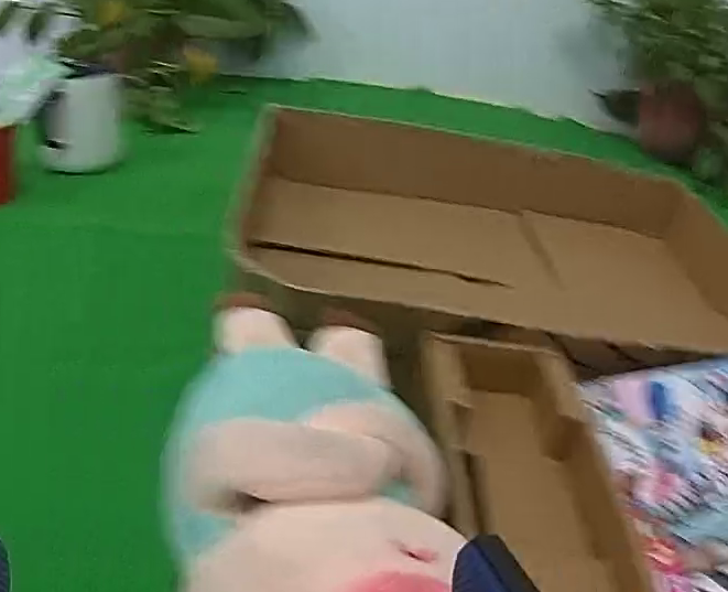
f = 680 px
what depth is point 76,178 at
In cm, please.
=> about 55.9 centimetres
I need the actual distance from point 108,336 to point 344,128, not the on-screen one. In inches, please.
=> about 10.3 inches
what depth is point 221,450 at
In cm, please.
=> about 18.1 centimetres
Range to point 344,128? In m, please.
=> about 0.518 metres
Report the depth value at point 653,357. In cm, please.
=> about 33.5 centimetres
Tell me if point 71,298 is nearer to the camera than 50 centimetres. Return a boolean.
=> true
